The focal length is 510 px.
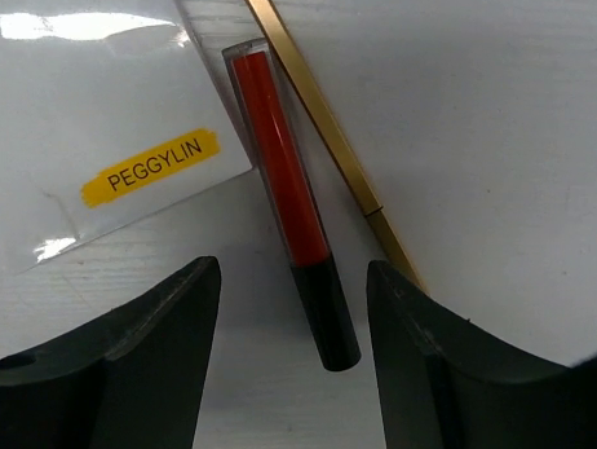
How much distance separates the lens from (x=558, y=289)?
17.5 cm

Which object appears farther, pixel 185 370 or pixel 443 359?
pixel 185 370

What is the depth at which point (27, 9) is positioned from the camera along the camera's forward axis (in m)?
0.126

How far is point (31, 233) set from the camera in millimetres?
141

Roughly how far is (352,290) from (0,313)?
0.365 feet

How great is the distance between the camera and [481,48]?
14.9cm

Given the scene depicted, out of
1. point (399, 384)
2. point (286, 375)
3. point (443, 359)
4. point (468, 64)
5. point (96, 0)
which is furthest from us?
point (286, 375)

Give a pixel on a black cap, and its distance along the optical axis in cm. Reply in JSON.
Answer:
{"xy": [326, 320], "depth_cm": 15.9}

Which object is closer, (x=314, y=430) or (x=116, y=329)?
(x=116, y=329)

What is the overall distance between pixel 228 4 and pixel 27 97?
2.32 inches

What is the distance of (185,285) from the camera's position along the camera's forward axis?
0.119 metres

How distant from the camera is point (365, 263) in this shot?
16.6cm

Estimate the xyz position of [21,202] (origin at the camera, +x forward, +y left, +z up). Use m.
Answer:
(0.139, 0.076, 0.006)

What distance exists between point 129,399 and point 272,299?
0.286 feet

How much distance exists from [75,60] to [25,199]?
0.040 meters

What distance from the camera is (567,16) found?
14.9cm

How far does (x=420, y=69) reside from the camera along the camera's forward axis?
0.150 m

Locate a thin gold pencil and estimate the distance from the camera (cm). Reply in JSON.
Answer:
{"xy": [305, 98], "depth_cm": 14.7}

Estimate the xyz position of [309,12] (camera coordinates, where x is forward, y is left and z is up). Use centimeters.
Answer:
(14.2, -0.3, 6.1)
